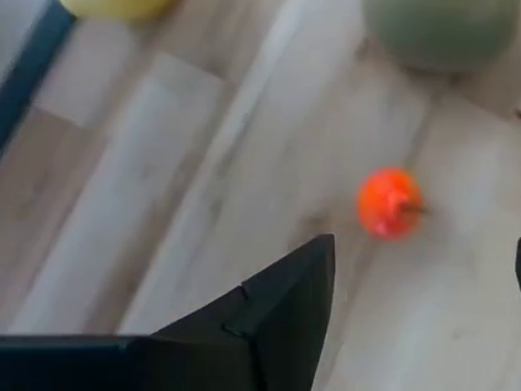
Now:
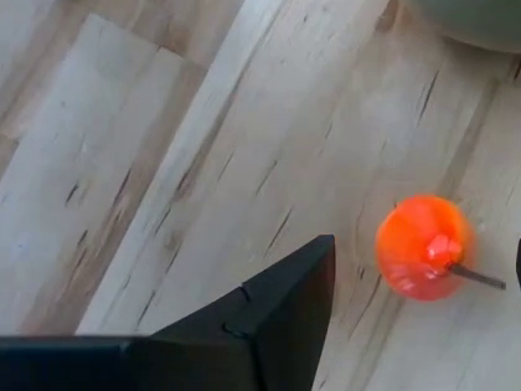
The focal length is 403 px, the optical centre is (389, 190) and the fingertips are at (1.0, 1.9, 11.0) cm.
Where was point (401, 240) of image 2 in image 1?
[373, 196]
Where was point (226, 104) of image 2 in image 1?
[253, 111]
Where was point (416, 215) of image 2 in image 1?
[383, 180]
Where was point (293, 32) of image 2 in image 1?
[298, 61]
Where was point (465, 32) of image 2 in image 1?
[411, 61]
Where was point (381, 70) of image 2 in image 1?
[358, 87]
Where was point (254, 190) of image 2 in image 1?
[273, 168]
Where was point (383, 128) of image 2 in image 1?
[362, 126]
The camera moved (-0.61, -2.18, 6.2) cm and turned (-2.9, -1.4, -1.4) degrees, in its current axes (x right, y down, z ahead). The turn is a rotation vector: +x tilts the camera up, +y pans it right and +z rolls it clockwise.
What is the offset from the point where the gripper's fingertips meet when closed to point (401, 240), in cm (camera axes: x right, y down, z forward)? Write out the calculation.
Match in image 1: (373, 196)
Lens distortion: small
Without the rotation = (373, 196) rotated by (2.9, 1.4, 1.4) degrees = (383, 175)
Shift in y = 175 - 240 = -65 px
Pixels from centre = 175 - 190 = -15 px
Depth = (focal length × move down - pixels from centre × move ahead) / shift = (403 × (-2.18) - (-15) × 6.2) / (-65) = (-878.54 - (-93)) / (-65) = -785.54 / (-65) = 12.1 cm
Right of the camera = (x - centre x) × depth / focal length = (401 - 389) × 12.1 / 403 = 0.4 cm
Down from the camera = (y - centre y) × depth / focal length = (240 - 190) × 12.1 / 403 = 1.5 cm
From the fingertips = (right, down, depth) - fingertips = (0.4, 1.5, 12.1) - (1.0, 1.9, 11.0) = (-0.6, -0.4, 1.1) cm
If I closed now, would that point be between the fingertips? maybe
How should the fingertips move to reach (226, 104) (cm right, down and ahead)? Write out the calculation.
Match in image 1: (253, 111)
Lens distortion: small
Without the rotation = (253, 111) rotated by (2.9, 1.4, 1.4) degrees = (265, 87)
Shift in x = 265 - 226 = 39 px
Pixels from centre = 265 - 389 = -124 px
Depth = (focal length × move right - pixels from centre × move ahead) / shift = (403 × (-0.61) - (-124) × 6.2) / 39 = (-245.83 - (-768.8)) / 39 = 522.97 / 39 = 13.4 cm
Right of the camera = (x - centre x) × depth / focal length = (226 - 389) × 13.4 / 403 = -5.4 cm
Down from the camera = (y - centre y) × depth / focal length = (104 - 190) × 13.4 / 403 = -2.9 cm
From the fingertips = (right, down, depth) - fingertips = (-5.4, -2.9, 13.4) - (1.0, 1.9, 11.0) = (-6.4, -4.8, 2.4) cm
If I closed now, would that point be between the fingertips? no
